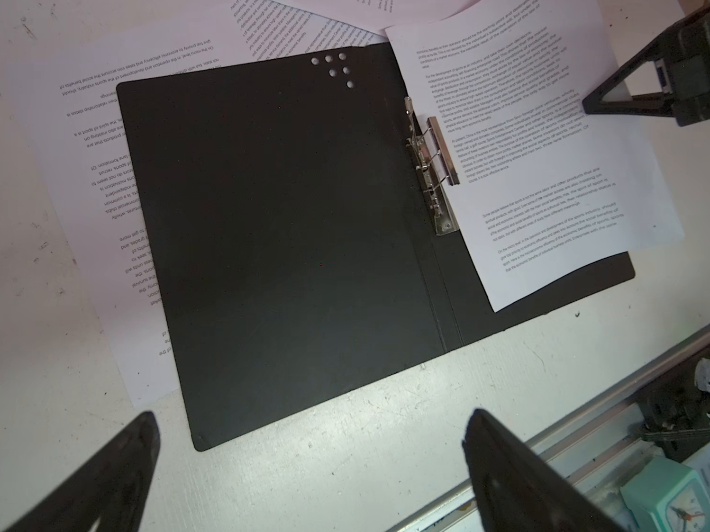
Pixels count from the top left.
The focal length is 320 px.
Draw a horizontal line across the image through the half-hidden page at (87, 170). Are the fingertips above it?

no

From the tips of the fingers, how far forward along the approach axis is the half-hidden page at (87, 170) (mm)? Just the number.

216

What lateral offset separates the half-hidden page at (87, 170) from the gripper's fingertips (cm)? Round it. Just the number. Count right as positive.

-19

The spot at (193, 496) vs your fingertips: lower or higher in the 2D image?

lower

